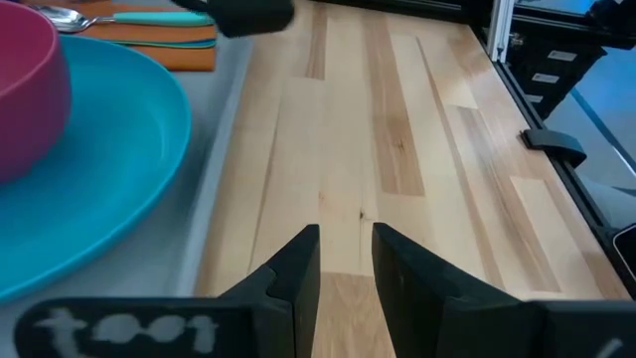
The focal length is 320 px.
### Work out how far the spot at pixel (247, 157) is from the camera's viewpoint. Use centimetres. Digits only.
27.3

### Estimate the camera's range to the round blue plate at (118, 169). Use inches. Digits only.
9.4

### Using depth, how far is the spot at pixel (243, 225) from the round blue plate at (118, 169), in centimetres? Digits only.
10.5

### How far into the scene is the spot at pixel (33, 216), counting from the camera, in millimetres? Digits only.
208

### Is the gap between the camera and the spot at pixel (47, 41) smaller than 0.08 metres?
no

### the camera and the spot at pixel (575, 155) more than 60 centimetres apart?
no

